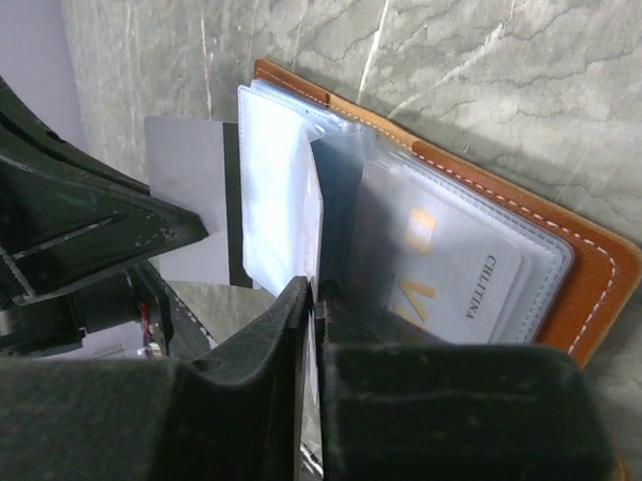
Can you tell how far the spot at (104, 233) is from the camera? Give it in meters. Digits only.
0.197
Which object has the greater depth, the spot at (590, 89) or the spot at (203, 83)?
spot at (203, 83)
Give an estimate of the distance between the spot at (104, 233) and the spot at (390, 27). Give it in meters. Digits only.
0.155
